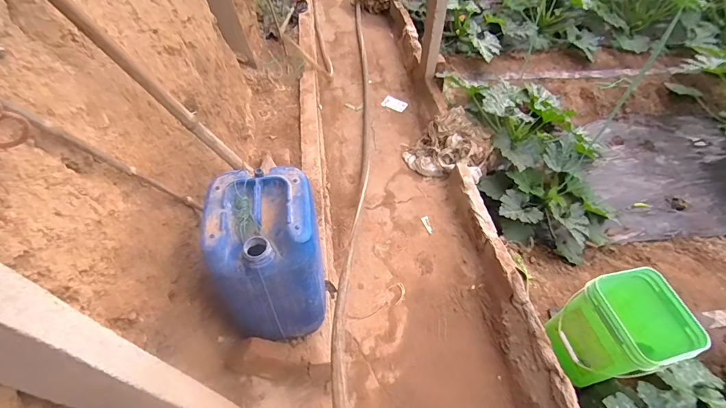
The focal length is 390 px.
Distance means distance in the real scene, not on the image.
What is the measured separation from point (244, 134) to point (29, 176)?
1.000 meters

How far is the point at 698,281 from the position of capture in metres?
1.575

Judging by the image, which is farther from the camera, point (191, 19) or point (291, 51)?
point (291, 51)

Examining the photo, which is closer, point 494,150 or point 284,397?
point 284,397

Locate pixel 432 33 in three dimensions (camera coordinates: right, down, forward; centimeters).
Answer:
(36.6, -89.9, 206.0)

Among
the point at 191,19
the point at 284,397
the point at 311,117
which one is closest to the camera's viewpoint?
the point at 284,397

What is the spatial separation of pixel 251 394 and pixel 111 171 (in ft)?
2.295

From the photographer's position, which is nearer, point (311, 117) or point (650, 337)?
point (650, 337)

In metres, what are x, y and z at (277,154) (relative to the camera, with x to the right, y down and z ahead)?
(-0.352, -0.205, 1.617)

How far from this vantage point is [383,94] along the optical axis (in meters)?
2.282

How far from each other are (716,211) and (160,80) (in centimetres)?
249.2

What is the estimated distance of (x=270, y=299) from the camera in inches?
36.80

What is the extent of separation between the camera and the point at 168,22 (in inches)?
49.70

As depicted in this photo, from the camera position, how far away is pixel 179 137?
44.24 inches

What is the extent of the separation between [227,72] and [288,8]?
1.193m

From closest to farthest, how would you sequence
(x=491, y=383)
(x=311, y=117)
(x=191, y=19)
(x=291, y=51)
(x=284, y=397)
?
(x=284, y=397) < (x=491, y=383) < (x=191, y=19) < (x=311, y=117) < (x=291, y=51)

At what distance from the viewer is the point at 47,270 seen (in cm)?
64.3

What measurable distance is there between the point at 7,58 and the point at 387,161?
1.419 meters

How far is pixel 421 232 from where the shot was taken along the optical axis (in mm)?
1647

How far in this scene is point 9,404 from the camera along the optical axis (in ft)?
1.757

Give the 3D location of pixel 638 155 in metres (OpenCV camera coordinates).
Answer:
(1.568, -0.275, 2.228)

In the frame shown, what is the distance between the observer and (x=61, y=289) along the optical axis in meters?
0.662

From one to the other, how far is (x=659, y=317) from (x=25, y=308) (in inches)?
59.04
